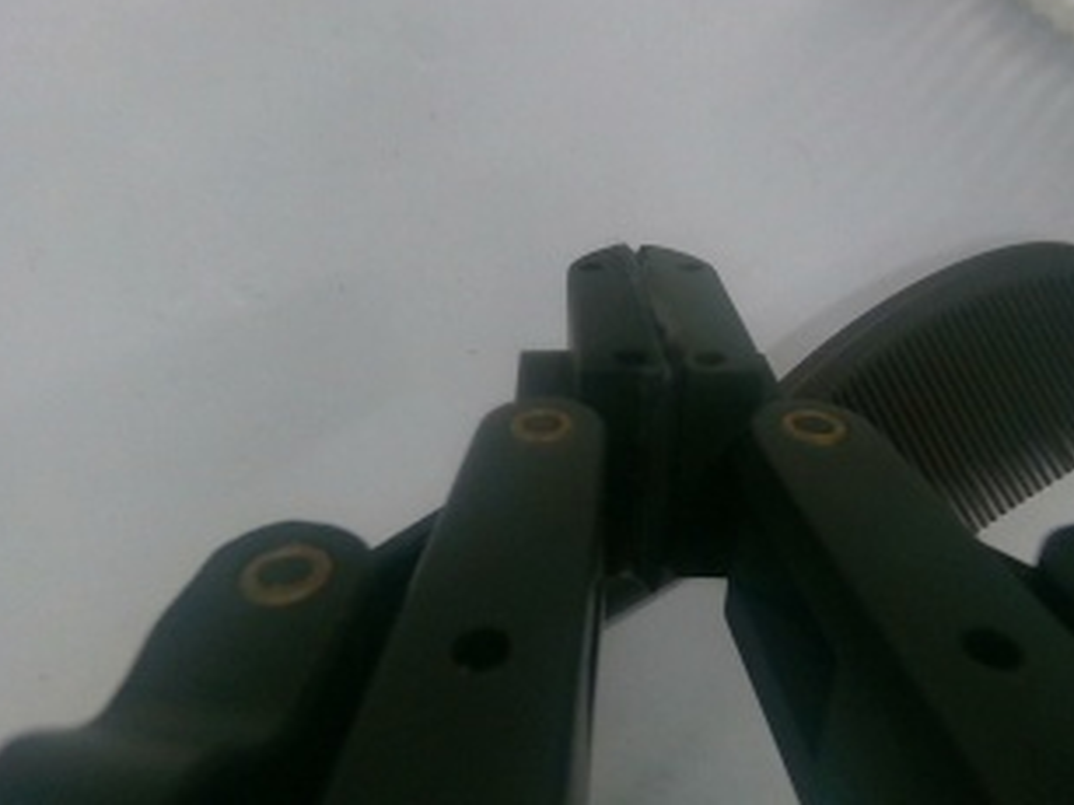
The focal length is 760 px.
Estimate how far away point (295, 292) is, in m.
0.16
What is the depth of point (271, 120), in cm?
16.2
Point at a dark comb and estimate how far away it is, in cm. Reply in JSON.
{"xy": [1009, 369], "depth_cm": 16.2}
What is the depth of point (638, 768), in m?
0.15
